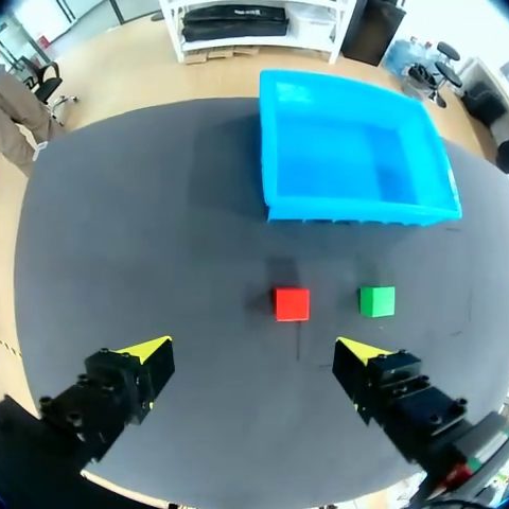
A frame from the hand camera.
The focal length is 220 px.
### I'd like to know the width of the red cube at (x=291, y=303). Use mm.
34 mm

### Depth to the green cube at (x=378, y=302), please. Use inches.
7.8 in

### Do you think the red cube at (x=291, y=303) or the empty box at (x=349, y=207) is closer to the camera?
the empty box

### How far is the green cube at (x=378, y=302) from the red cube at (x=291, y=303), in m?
0.091 m

